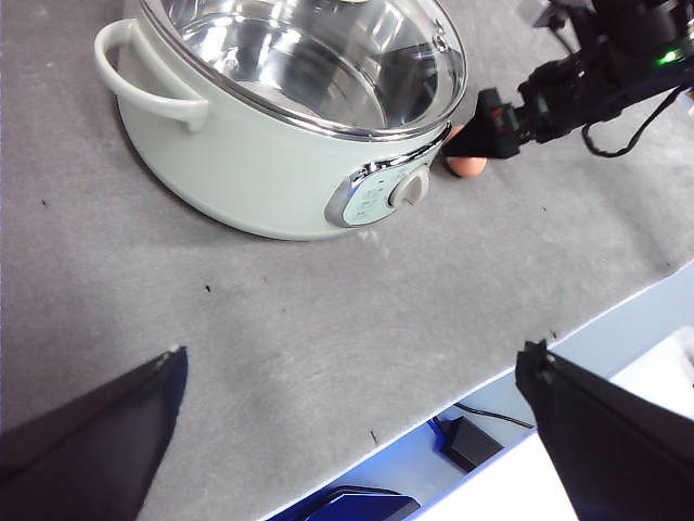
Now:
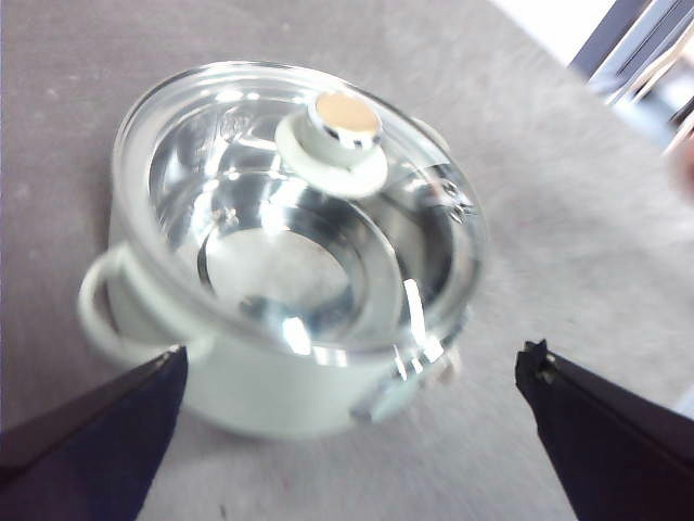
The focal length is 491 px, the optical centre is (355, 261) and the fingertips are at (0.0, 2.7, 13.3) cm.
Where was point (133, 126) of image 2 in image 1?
out of view
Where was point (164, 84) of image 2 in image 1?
out of view
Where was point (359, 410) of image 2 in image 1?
[335, 209]
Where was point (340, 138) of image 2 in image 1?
out of view
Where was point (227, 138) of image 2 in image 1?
out of view
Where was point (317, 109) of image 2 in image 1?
out of view
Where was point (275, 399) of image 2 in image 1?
[262, 178]
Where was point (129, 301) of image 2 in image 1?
[138, 65]
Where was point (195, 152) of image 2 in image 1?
out of view
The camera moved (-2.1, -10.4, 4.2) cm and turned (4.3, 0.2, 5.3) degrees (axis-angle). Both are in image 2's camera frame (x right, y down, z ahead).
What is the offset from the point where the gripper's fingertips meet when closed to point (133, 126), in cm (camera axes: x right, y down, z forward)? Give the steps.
Same point in image 1: out of view, so can't triangulate
Estimated depth ≈ 29.4 cm
Right of the camera ≈ -13.1 cm
Down from the camera ≈ -8.0 cm
From the fingertips = (right, down, depth) − fingertips = (-13.1, -8.0, 29.4) − (0.0, 2.7, 13.3) = (-13.1, -10.7, 16.1) cm
Would closing now pinch that exact spot? no
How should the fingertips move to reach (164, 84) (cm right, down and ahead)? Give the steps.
Same point in image 1: out of view, so can't triangulate
Estimated depth ≈ 32.3 cm
Right of the camera ≈ -12.4 cm
Down from the camera ≈ -11.5 cm
From the fingertips = (right, down, depth) − fingertips = (-12.4, -11.5, 32.3) − (0.0, 2.7, 13.3) = (-12.4, -14.2, 19.0) cm
Would closing now pinch that exact spot? no
